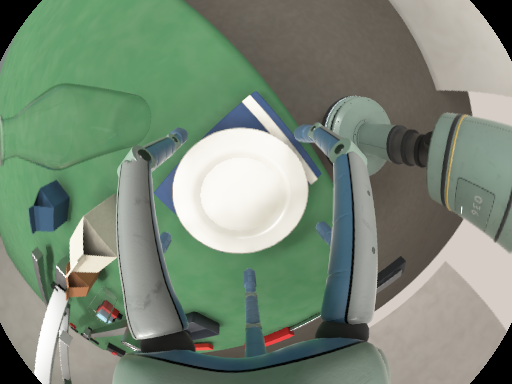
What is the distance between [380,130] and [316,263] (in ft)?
2.021

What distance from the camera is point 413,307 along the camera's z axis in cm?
209.7

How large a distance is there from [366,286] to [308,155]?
0.603ft

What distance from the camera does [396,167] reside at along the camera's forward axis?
109.4 centimetres

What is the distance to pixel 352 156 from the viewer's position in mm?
61

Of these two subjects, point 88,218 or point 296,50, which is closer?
point 88,218

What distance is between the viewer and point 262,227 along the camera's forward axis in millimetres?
220

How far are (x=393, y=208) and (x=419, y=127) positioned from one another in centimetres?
79.7

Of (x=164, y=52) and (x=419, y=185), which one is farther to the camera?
(x=419, y=185)

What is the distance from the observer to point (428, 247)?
1648 mm

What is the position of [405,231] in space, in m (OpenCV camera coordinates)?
(1.665, 0.440, 1.388)

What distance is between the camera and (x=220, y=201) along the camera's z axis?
0.662 ft

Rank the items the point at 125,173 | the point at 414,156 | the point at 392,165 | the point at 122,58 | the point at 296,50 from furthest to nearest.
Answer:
the point at 392,165, the point at 296,50, the point at 414,156, the point at 122,58, the point at 125,173

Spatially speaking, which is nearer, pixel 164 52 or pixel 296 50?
pixel 164 52

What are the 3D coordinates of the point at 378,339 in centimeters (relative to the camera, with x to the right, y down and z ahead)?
(272.7, 328.4, 213.8)

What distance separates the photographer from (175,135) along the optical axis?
4.48 inches

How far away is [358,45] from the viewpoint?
2.422 feet

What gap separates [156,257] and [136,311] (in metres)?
0.017

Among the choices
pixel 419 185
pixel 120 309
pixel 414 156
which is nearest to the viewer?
pixel 120 309

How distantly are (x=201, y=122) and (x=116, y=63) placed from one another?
0.176 m

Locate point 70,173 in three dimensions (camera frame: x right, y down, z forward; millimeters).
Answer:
(-344, -34, 187)

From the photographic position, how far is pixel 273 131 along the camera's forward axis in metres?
0.184

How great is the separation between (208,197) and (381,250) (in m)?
1.954
